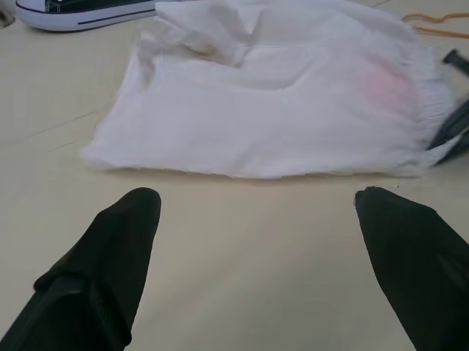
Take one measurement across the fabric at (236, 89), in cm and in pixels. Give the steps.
Physical span ≈ 33.4 cm
Opposite edges: (120, 89), (448, 89)
Span in the image = 448 − 120 = 328 px
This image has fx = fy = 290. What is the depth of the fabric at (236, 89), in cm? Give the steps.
Depth = focal length × physical span / span in the image = 290 × 33.4 / 328 = 29.5 cm
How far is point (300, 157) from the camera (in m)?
0.249
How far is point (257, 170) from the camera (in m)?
0.244
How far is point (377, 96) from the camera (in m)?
0.284
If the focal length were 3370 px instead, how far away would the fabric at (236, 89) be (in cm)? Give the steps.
Depth = focal length × physical span / span in the image = 3370 × 33.4 / 328 = 343.2 cm
